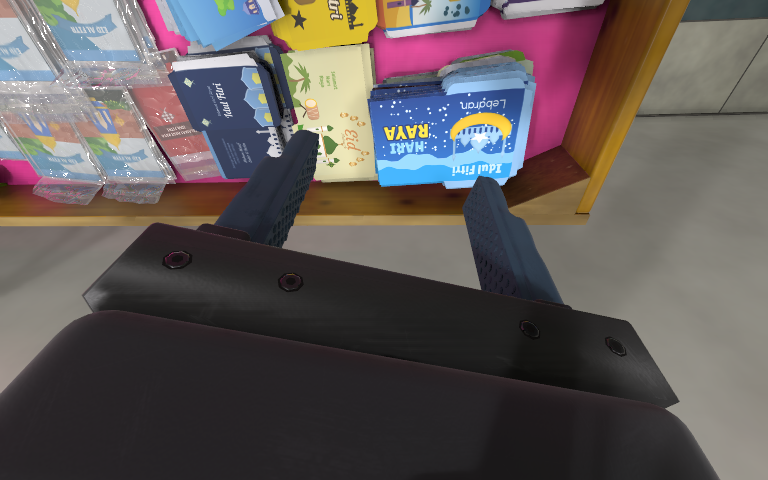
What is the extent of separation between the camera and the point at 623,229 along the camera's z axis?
590 millimetres

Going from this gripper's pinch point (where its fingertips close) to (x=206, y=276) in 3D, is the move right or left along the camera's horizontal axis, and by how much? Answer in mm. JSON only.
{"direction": "left", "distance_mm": 38}

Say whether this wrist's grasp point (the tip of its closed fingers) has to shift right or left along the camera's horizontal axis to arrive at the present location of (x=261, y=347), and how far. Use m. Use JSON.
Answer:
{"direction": "left", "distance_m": 0.025}

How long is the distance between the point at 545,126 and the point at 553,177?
2.47 inches

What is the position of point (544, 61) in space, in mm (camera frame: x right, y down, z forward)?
(155, -173, 302)

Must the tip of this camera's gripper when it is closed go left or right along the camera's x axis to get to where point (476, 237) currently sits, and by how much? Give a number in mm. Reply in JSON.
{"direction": "right", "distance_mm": 33}

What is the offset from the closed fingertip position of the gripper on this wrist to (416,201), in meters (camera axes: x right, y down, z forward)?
(0.031, -0.012, 0.207)

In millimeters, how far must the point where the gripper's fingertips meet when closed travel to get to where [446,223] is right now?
202

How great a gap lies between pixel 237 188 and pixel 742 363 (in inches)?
26.27

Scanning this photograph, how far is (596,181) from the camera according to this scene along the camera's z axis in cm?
30.0

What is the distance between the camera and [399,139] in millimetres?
298

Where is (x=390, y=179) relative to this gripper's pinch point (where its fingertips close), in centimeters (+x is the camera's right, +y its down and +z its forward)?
(0.1, -3.1, 17.6)

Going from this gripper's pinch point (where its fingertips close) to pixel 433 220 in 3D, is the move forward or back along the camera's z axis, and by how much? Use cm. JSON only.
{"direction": "forward", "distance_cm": 19.0}

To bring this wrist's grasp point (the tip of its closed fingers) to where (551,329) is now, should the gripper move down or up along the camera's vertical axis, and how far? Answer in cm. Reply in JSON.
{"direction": "down", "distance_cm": 5.1}

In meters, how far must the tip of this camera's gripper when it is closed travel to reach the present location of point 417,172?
0.176

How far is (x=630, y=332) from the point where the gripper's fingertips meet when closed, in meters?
0.107

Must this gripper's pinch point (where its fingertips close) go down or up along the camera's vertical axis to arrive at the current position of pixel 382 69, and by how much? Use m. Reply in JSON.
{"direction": "up", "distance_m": 0.139}

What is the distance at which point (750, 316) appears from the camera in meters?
0.438

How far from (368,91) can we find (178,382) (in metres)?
0.325

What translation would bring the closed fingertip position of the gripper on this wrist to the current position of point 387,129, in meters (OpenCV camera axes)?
(-0.002, -0.071, 0.143)
